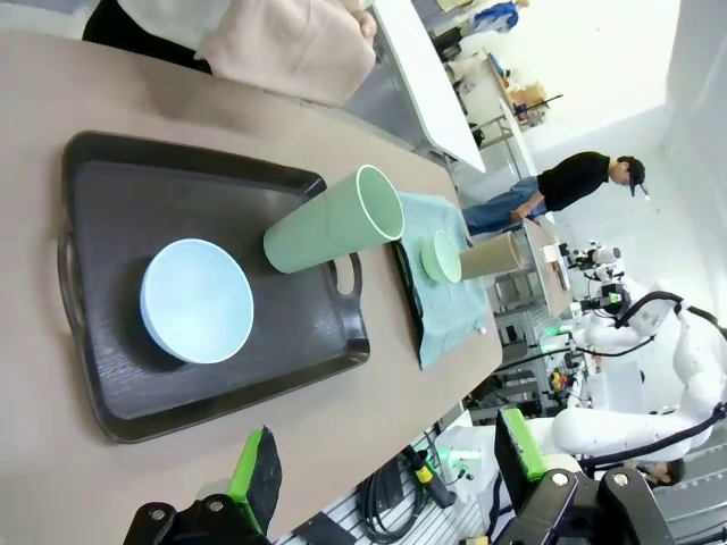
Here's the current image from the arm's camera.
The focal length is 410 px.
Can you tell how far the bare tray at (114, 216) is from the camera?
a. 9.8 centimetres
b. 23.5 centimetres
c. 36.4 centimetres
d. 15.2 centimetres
c. 36.4 centimetres
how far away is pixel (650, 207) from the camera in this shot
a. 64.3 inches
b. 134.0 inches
b. 134.0 inches
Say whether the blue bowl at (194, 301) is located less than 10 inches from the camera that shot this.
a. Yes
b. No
b. No
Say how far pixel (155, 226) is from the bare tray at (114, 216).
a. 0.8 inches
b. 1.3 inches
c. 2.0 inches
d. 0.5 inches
c. 2.0 inches
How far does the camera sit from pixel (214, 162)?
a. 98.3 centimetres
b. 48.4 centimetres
b. 48.4 centimetres
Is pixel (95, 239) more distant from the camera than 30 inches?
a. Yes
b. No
b. No
